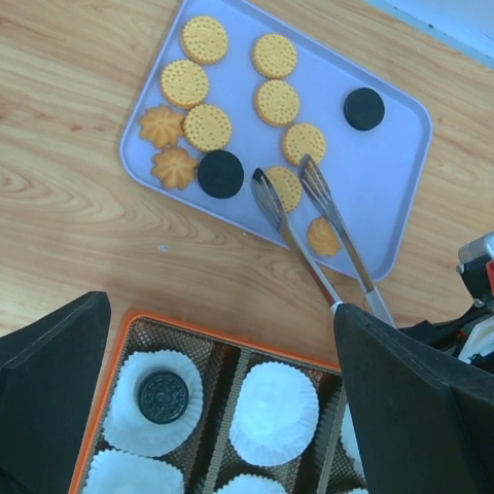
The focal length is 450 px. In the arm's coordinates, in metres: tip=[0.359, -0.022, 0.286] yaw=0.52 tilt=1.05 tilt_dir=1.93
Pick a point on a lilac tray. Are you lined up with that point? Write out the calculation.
Lilac tray: at (373, 162)
Where the gripper would land, going straight down: (146, 312)
Gap right in the picture ≈ 0.246 m
Gap up in the picture ≈ 0.172 m
Picture right, in the arm's axes = (cos(yaw), sin(yaw)) = (cos(0.52), sin(0.52)) = (0.868, 0.497)
Picture up, in the arm's axes = (-sin(yaw), cos(yaw)) = (-0.497, 0.868)
Move = gap right × picture right + gap up × picture up = 0.246 × (0.868, 0.497) + 0.172 × (-0.497, 0.868) = (0.128, 0.272) m
New position = tip + move = (0.359, -0.022) + (0.128, 0.272) = (0.487, 0.250) m
Length of the move = √(0.128² + 0.272²) = 0.301 m
Lined up (within 0.02 m)? 0.301 ≥ 0.02, so no
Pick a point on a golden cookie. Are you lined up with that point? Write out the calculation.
Golden cookie: at (185, 86)
Where the gripper would land, going straight down: (146, 312)
Gap right in the picture ≈ 0.031 m
Gap up in the picture ≈ 0.216 m
Picture right, in the arm's axes = (cos(yaw), sin(yaw)) = (cos(0.52), sin(0.52)) = (0.868, 0.497)
Picture up, in the arm's axes = (-sin(yaw), cos(yaw)) = (-0.497, 0.868)
Move = gap right × picture right + gap up × picture up = 0.031 × (0.868, 0.497) + 0.216 × (-0.497, 0.868) = (-0.080, 0.203) m
New position = tip + move = (0.359, -0.022) + (-0.080, 0.203) = (0.279, 0.181) m
Length of the move = √((-0.080)² + 0.203²) = 0.218 m
Lined up (within 0.02 m)? 0.218 ≥ 0.02, so no
